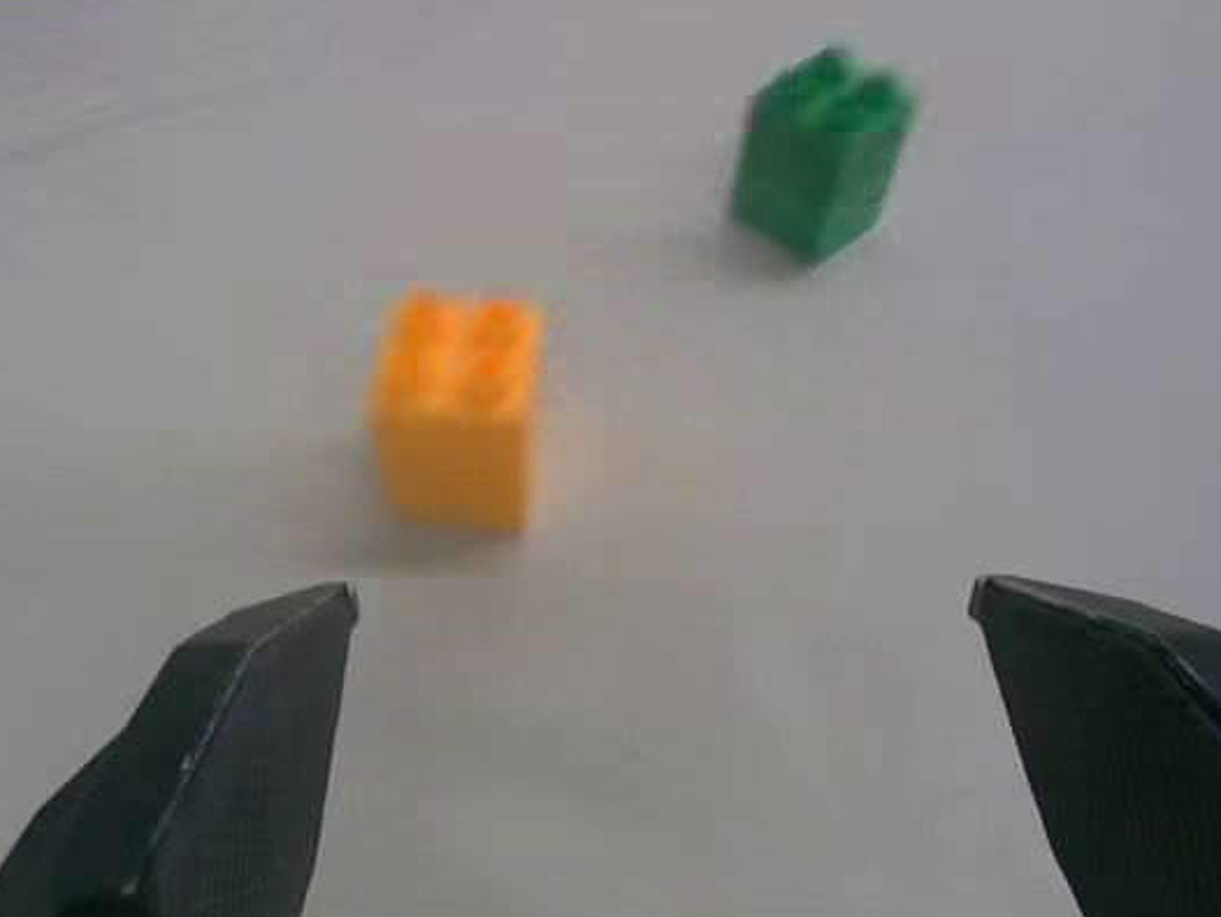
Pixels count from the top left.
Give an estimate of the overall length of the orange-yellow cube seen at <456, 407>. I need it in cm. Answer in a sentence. At full length, the orange-yellow cube seen at <456, 407> measures close to 4.5 centimeters.
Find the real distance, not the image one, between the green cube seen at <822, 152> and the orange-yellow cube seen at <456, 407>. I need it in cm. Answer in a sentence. Measured point to point, the green cube seen at <822, 152> and the orange-yellow cube seen at <456, 407> are 11.4 centimeters apart.
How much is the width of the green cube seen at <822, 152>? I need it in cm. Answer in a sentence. Measured across, the green cube seen at <822, 152> comes to 3.9 centimeters.
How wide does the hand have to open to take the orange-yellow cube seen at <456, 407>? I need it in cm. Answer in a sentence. The orange-yellow cube seen at <456, 407> is approximately 2.9 centimeters in width.
